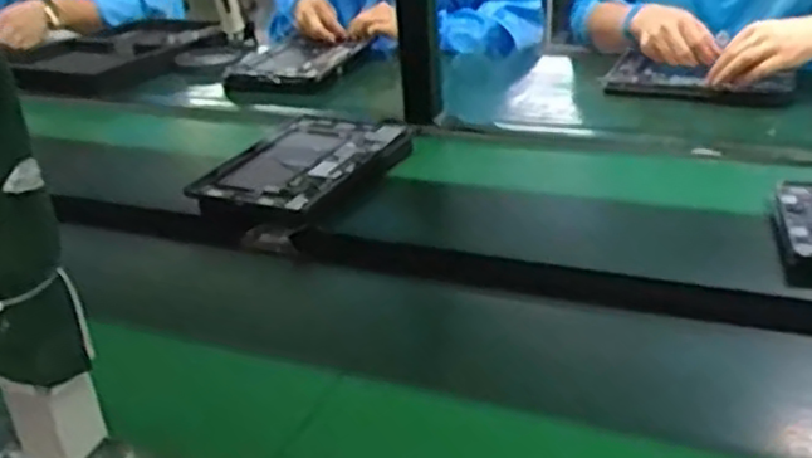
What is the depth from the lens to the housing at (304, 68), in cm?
142.3
